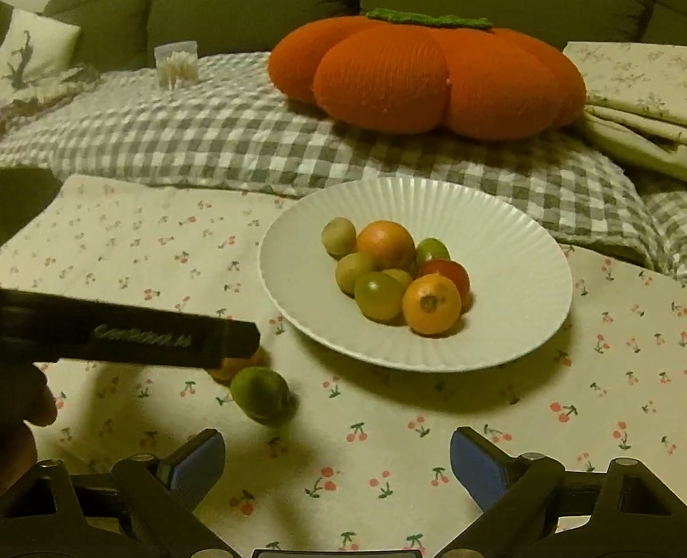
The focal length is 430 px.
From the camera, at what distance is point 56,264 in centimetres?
34.7

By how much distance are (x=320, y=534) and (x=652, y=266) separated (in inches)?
13.36

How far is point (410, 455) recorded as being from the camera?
0.202 metres

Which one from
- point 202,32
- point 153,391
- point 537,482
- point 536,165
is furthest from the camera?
point 202,32

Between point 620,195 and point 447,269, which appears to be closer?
point 447,269

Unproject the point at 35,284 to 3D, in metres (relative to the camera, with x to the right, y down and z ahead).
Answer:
(-0.286, -0.005, 0.324)

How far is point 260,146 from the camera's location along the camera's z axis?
0.417 meters

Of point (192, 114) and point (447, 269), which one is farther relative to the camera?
point (192, 114)

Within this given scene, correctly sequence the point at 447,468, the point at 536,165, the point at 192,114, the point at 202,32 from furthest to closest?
the point at 202,32, the point at 192,114, the point at 536,165, the point at 447,468

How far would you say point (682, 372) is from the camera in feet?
0.766

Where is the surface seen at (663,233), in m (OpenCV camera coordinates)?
(0.352, -0.063, 0.375)

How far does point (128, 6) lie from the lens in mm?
894

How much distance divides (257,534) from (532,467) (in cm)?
14.1

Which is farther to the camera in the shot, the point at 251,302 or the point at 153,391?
the point at 251,302

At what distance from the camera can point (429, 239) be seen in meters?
0.308

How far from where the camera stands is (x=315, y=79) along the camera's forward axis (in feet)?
1.234

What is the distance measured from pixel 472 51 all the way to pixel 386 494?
36.7 centimetres

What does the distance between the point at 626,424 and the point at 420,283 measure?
15.6cm

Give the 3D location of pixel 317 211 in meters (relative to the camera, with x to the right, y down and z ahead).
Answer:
(-0.020, -0.053, 0.332)

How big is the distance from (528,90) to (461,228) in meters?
0.151

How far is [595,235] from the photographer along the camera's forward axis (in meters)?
0.320

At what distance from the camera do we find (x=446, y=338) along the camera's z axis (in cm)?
24.2

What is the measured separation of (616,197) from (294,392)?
353 mm
